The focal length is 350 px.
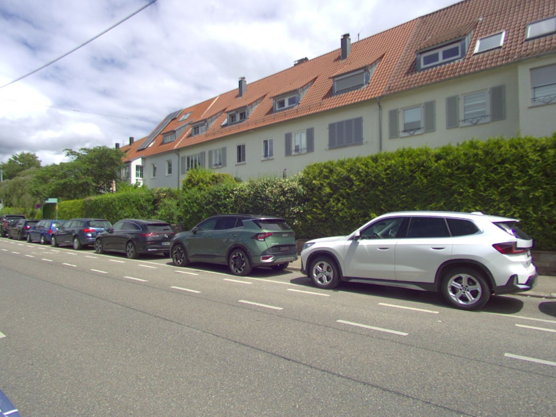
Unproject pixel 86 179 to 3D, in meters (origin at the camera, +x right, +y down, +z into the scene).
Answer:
(-17.34, -2.59, 30.86)

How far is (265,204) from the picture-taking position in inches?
521

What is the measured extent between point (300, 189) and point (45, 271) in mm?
8036

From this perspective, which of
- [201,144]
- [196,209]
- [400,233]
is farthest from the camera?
[201,144]

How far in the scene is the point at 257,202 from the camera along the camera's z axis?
44.4 feet

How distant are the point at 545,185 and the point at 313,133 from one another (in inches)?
588

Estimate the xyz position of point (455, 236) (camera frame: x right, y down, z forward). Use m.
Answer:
(3.02, 0.47, 6.16)

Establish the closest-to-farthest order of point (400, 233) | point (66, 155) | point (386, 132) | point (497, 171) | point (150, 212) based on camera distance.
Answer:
1. point (400, 233)
2. point (497, 171)
3. point (386, 132)
4. point (150, 212)
5. point (66, 155)

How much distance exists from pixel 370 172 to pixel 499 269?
5828 millimetres

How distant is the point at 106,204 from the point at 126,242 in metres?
11.9

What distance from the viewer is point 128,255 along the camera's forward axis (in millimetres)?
12628

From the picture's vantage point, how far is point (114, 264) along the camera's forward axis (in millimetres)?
10970

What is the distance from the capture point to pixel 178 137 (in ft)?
112

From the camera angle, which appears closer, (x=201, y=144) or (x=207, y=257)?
(x=207, y=257)

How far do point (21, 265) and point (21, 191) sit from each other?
3375 cm

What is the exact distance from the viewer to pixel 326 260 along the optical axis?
758 cm

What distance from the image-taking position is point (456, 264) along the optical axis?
6.24 meters

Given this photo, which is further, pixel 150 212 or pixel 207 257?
pixel 150 212

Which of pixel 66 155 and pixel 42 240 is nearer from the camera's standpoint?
pixel 42 240

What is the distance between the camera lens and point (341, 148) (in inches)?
830

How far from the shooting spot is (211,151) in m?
29.1

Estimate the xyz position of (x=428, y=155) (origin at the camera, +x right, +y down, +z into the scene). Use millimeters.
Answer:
(4215, -1454, 10079)

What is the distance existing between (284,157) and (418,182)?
47.6 feet
